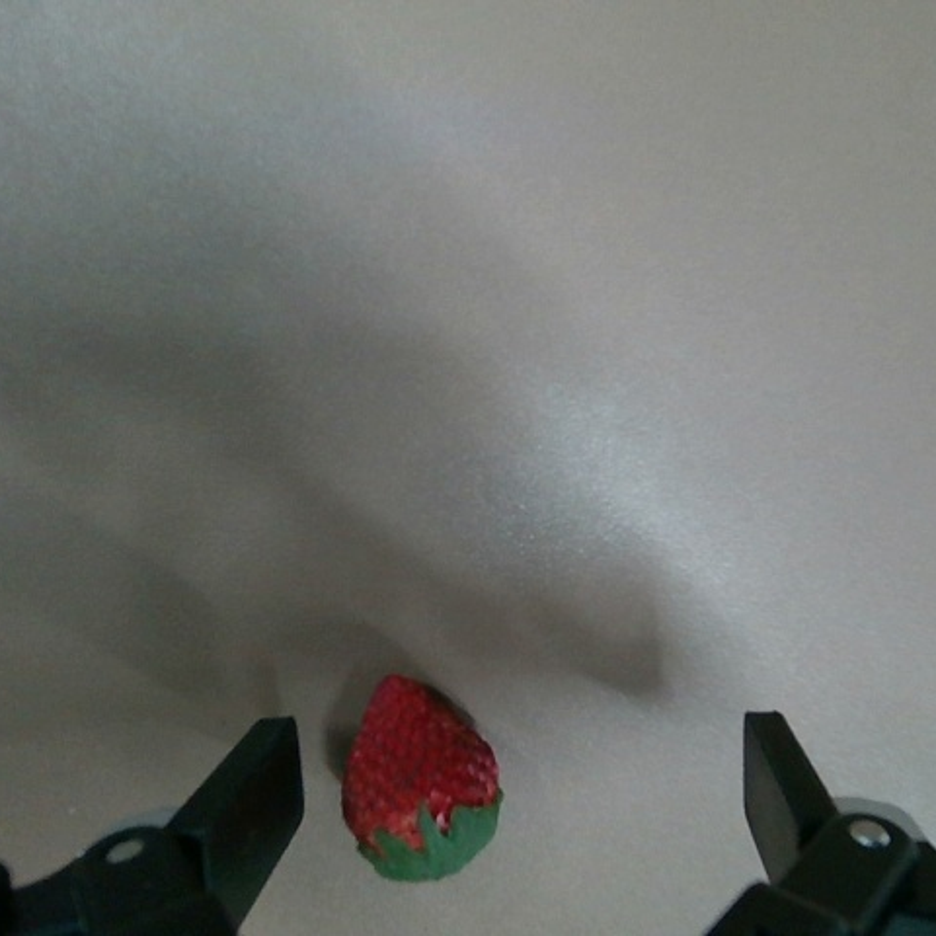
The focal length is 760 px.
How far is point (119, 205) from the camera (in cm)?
14.4
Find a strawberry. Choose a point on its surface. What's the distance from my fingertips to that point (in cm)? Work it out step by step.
Where the fingertips would meet: pixel (524, 745), depth ≈ 16.4 cm
Strawberry: pixel (420, 794), depth ≈ 14.0 cm
Ahead = object depth - fingertip depth = 14.0 - 16.4 = -2.4 cm
Right of the fingertips ≈ -1.8 cm
Down from the fingertips ≈ 0.1 cm
Straight-line distance = √(ahead² + right² + down²) = √((-2.4)² + (-1.8)² + 0.1²) = 3.0 cm
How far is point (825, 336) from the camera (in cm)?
17.3
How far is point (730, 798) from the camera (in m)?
0.177
